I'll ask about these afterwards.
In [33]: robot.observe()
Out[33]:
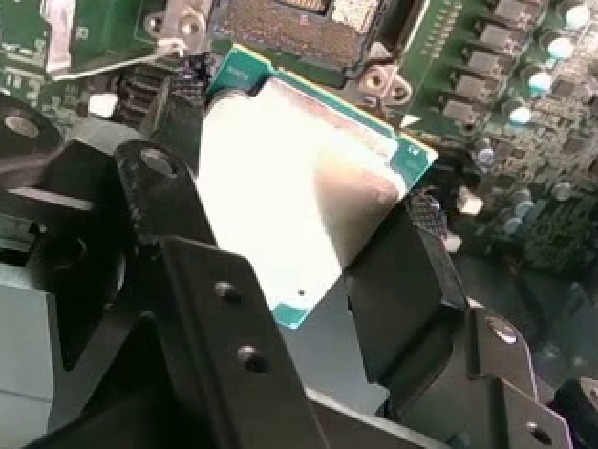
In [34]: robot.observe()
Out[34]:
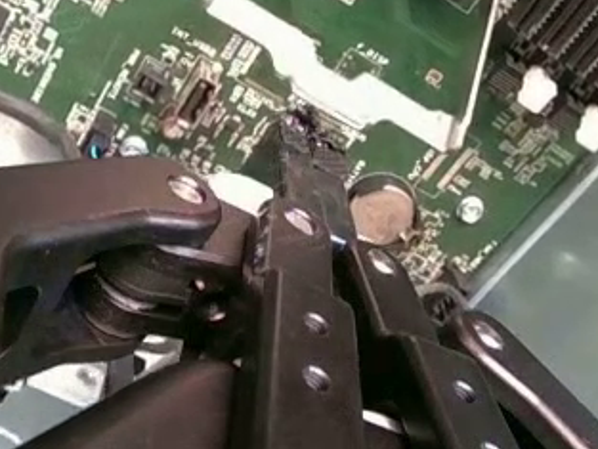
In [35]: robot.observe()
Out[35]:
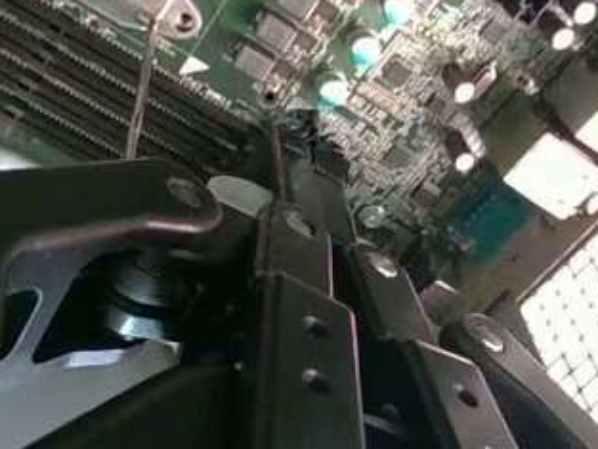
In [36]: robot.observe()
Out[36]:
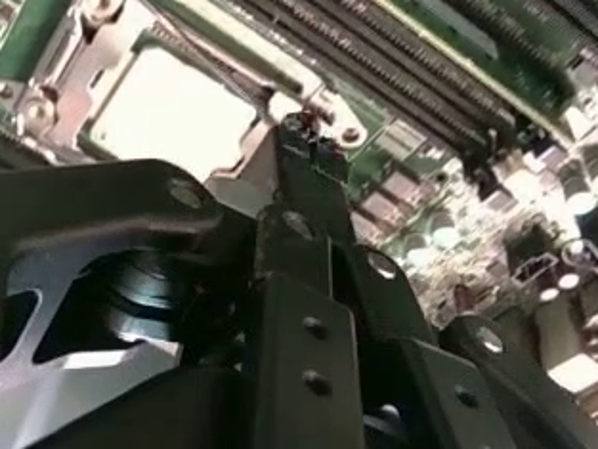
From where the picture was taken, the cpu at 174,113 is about 9 inches away.
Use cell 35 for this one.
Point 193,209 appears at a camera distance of 4 inches.
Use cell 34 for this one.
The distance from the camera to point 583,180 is 9 inches.
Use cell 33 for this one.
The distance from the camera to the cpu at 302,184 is 6 inches.
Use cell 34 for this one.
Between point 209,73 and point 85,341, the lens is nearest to point 85,341.
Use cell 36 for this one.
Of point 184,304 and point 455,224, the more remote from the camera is point 455,224.
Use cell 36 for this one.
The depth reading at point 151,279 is 4 inches.
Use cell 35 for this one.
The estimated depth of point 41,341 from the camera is 4 inches.
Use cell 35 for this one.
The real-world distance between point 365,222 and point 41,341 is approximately 6 inches.
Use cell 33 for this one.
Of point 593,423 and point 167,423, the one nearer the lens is point 167,423.
